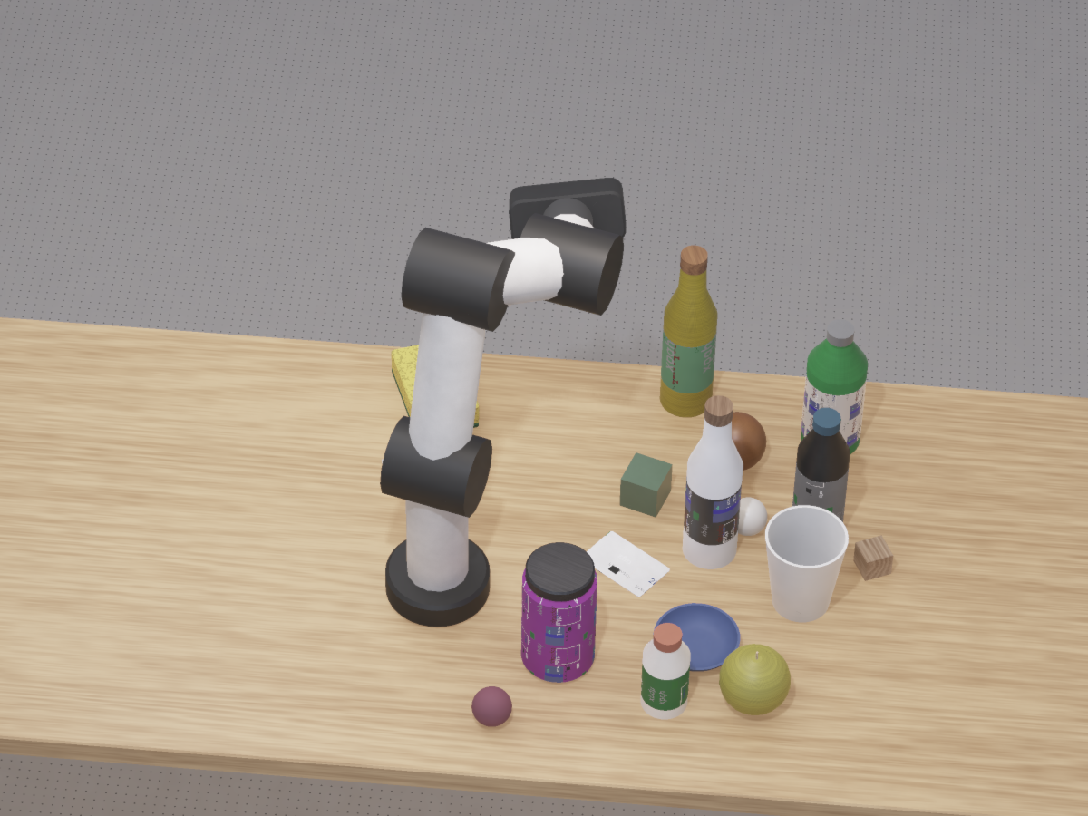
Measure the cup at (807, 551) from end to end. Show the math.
True size ~ 12.6 cm
Edge pixels: (803, 505), (815, 619)
Size in the image = sqrt((815 - 803)**2 + (619 - 505)**2) = 115 px
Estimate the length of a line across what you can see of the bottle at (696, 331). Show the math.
True size ~ 5.9 cm
Edge pixels: (663, 330), (715, 333)
Size in the image = sqrt((715 - 663)**2 + (333 - 330)**2) = 52 px
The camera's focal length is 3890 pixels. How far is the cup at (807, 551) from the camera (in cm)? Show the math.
Depth = focal length * true size / size in the image = 3890 * 12.6 / 115 = 426.2 cm
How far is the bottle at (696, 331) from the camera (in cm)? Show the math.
Depth = focal length * true size / size in the image = 3890 * 5.9 / 52 = 441.4 cm
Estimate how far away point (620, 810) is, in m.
4.826
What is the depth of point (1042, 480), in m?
4.373
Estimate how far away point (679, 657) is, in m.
4.075
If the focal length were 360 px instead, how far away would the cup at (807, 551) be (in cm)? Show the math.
Depth = focal length * true size / size in the image = 360 * 12.6 / 115 = 39.4 cm
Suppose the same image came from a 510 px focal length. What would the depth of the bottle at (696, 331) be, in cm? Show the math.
Depth = focal length * true size / size in the image = 510 * 5.9 / 52 = 57.9 cm
